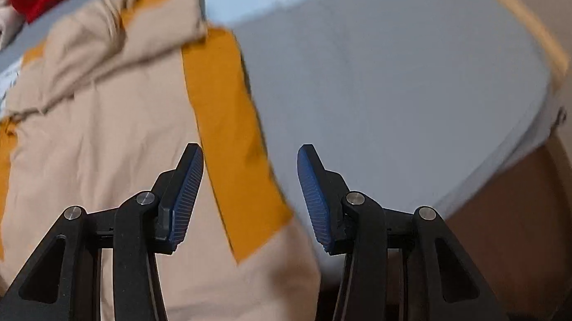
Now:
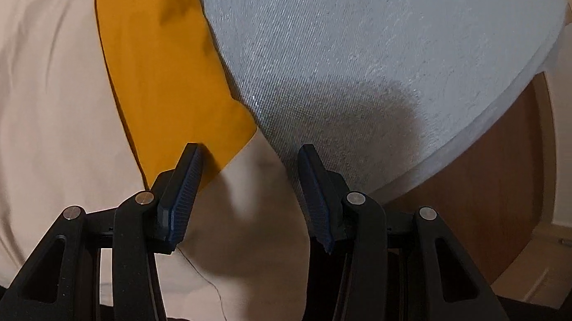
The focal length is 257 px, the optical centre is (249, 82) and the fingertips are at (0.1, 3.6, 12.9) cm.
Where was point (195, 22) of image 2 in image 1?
[263, 162]
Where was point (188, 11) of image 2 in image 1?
[260, 155]
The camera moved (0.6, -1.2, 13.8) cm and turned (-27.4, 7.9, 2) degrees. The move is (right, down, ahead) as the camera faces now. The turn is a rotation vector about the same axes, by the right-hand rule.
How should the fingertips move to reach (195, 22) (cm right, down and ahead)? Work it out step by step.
In image 1: (263, 162)
Lens distortion: too large to triangulate
Depth ~ 13.4 cm
Right of the camera ~ -2.9 cm
Down from the camera ~ -3.3 cm
From the fingertips = (right, down, depth) - fingertips = (-2.9, -3.3, 13.4) - (0.1, 3.6, 12.9) = (-3.0, -6.9, 0.5) cm
Would the fingertips close on that exact spot? no
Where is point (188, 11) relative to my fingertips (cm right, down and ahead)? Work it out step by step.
In image 1: (260, 155)
Lens distortion: too large to triangulate
Depth ~ 13.5 cm
Right of the camera ~ -3.3 cm
Down from the camera ~ -3.9 cm
From the fingertips = (right, down, depth) - fingertips = (-3.3, -3.9, 13.5) - (0.1, 3.6, 12.9) = (-3.4, -7.5, 0.6) cm
Would the fingertips close on that exact spot? no
